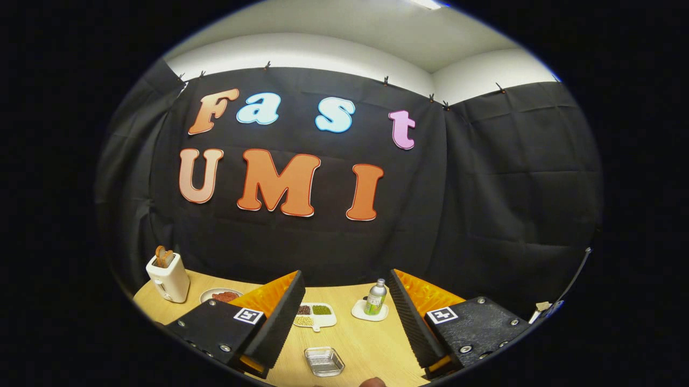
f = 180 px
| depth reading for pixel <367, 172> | 80.2 cm |
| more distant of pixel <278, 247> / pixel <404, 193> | pixel <404, 193> |
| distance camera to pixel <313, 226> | 75.8 cm |
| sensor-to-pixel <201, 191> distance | 60.5 cm |
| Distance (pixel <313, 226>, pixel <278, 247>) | 20.2 cm |
